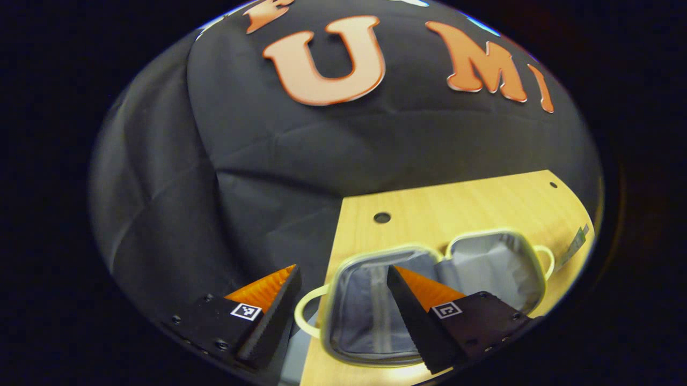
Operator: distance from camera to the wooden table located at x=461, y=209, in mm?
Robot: Somewhere near 440 mm.
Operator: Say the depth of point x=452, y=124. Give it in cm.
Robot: Approximately 40.1 cm.
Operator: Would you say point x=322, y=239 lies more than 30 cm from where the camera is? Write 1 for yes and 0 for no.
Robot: 1
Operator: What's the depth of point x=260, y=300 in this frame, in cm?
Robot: About 8.4 cm from the camera.
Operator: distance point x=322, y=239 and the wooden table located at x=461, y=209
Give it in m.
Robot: They're about 0.530 m apart.
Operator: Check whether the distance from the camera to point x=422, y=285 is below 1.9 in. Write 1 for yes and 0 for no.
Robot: 0
